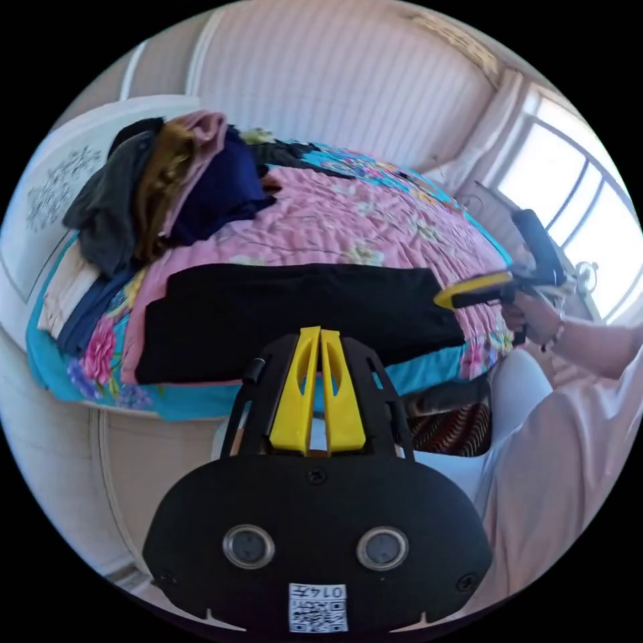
the depth at pixel x=256, y=276? 27 cm
Next, the distance between pixel x=433, y=376 and pixel x=256, y=276. 40 cm
Estimate how far pixel x=442, y=241 lies from pixel x=266, y=319 in the physical scene. 72 cm
What's farther from the viewpoint: pixel x=280, y=418 or pixel x=450, y=367? pixel x=450, y=367
Estimate depth: pixel x=433, y=376. 37 cm
Camera-to-pixel x=442, y=241 range? 60 cm
Give me the range from the camera to pixel x=266, y=319. 25 cm
